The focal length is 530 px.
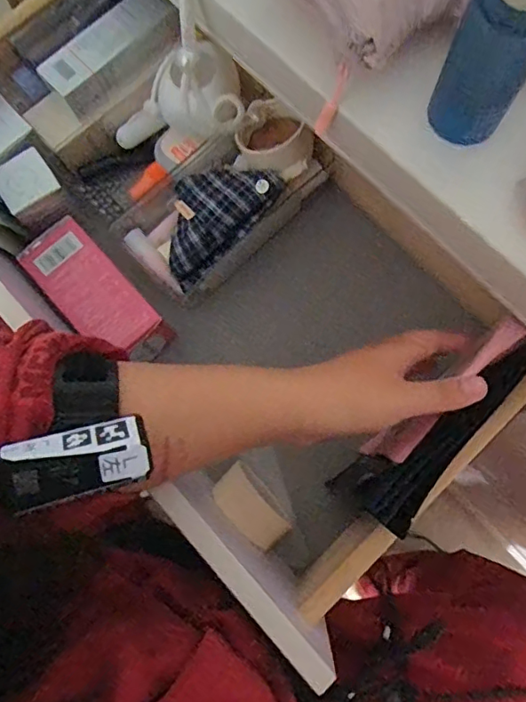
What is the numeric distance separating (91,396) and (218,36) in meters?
0.277

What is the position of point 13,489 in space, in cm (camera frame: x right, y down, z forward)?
(-11.4, 6.3, 25.0)

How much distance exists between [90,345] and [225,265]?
21.6cm

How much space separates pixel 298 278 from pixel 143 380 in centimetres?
28.1

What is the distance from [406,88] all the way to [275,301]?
26.7cm

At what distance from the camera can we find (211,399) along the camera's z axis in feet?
1.004

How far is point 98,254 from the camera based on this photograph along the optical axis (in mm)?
475

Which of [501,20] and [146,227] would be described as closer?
[501,20]

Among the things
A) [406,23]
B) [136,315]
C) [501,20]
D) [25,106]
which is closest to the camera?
[501,20]

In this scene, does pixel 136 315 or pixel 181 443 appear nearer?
pixel 181 443

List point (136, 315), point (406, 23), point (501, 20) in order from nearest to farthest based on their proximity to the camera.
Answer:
point (501, 20), point (406, 23), point (136, 315)

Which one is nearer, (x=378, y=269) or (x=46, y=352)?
(x=46, y=352)

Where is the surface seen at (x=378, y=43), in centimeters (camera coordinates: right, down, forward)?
(6.6, -17.6, 29.5)

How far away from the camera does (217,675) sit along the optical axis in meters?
0.320

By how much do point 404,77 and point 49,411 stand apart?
281 mm

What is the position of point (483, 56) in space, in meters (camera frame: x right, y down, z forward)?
(0.114, -0.152, 0.265)

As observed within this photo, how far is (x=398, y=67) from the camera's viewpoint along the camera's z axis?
31.4cm

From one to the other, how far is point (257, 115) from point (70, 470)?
35.7cm

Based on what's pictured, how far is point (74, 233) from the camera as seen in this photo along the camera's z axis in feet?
1.557

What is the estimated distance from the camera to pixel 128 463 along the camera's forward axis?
0.257 metres

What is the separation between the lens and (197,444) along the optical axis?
0.310 meters

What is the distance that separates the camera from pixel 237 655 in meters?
0.335

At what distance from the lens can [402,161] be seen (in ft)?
1.093
